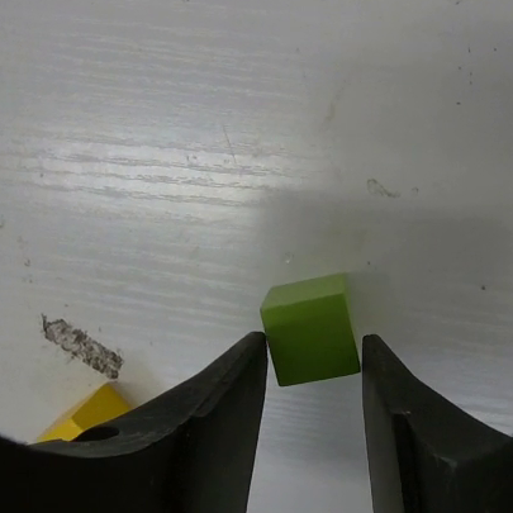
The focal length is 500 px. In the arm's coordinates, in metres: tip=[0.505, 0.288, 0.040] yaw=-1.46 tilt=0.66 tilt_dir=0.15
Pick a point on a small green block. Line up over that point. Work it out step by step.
Small green block: pixel (310, 329)
Spot straight below the gripper: (312, 345)
Offset right in the image ≈ 0.001 m
Offset up in the image ≈ 0.006 m
Image right, in the arm's axes = (cos(yaw), sin(yaw)) = (cos(-1.46), sin(-1.46)) = (0.111, -0.994)
Image up, in the arm's axes = (-sin(yaw), cos(yaw)) = (0.994, 0.111)
Move = offset right × image right + offset up × image up = 0.001 × (0.111, -0.994) + 0.006 × (0.994, 0.111) = (0.006, 0.000) m
Goal = tip + move = (0.505, 0.288) + (0.006, 0.000) = (0.511, 0.288) m
Distance to move = √(0.006² + 0.000²) = 0.006 m
Already lined up (within 0.02 m)? 0.006 < 0.02, so yes
